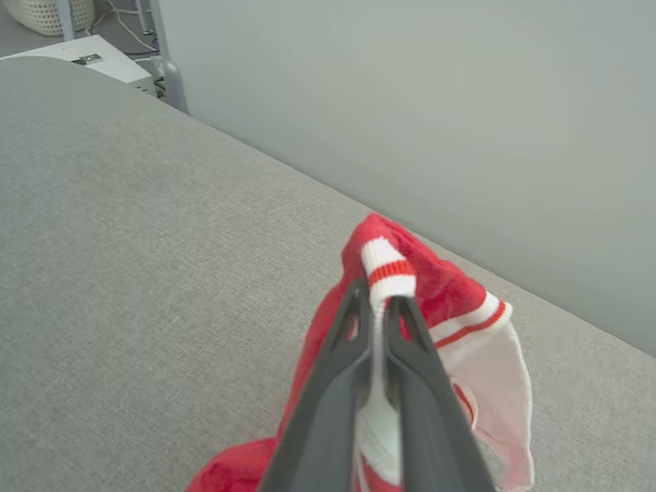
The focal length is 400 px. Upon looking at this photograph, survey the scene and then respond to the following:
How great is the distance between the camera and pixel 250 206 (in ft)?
1.371

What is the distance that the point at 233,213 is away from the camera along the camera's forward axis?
1.329 ft

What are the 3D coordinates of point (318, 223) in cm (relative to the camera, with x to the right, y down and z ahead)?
(-0.9, -2.3, 41.4)

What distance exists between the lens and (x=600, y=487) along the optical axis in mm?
269

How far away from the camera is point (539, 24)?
40.5 cm

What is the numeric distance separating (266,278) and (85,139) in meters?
0.275

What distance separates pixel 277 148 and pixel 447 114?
0.362m

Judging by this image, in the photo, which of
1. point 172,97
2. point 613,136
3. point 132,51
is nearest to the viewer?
point 613,136

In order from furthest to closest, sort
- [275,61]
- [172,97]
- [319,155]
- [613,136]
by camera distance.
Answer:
[172,97]
[319,155]
[275,61]
[613,136]

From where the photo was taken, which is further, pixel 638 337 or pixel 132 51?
pixel 132 51

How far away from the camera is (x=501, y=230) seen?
1.945ft

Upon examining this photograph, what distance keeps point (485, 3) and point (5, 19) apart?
1.690 meters

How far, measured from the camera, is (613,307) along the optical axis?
0.555 metres

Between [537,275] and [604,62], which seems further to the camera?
[537,275]

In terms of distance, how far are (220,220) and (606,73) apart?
1.388 ft

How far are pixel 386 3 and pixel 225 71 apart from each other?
0.361 meters

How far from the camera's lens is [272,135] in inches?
30.58

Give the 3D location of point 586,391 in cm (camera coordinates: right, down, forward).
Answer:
(22.1, 12.5, 32.1)

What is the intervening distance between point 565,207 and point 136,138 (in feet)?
1.764

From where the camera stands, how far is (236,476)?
24.1cm

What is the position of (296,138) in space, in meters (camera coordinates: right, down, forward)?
(-0.057, -0.196, 0.742)

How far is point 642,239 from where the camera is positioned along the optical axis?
0.473 m

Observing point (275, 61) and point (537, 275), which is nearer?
point (537, 275)
